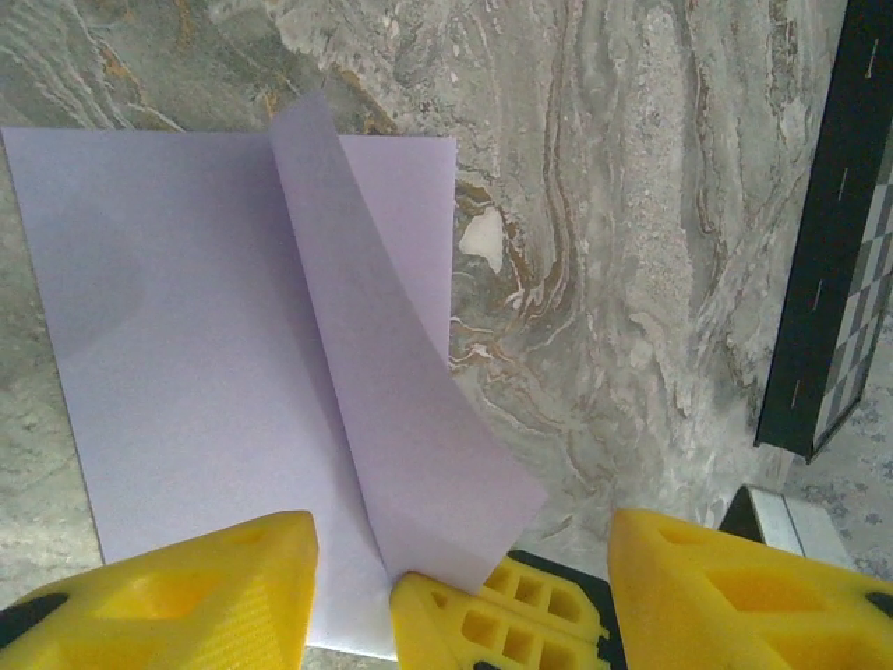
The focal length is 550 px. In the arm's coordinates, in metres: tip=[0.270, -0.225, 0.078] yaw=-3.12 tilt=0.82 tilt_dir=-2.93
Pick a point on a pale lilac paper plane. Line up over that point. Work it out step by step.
Pale lilac paper plane: pixel (209, 422)
Where the gripper would land: (276, 425)
Gap right in the picture: about -0.016 m
Gap up in the picture: about 0.006 m
Picture right, in the arm's axes = (cos(yaw), sin(yaw)) = (cos(-3.12), sin(-3.12)) = (-1.000, -0.022)
Picture up, in the arm's axes = (-sin(yaw), cos(yaw)) = (0.022, -1.000)
Move = gap right * picture right + gap up * picture up = -0.016 * (-1.000, -0.022) + 0.006 * (0.022, -1.000) = (0.016, -0.006) m
Target = tip + move = (0.270, -0.225) + (0.016, -0.006) = (0.286, -0.231) m
Distance to move = sqrt(0.016^2 + (-0.006)^2) = 0.017 m
Lined up already (within 0.02 m)? 0.017 < 0.02, so yes
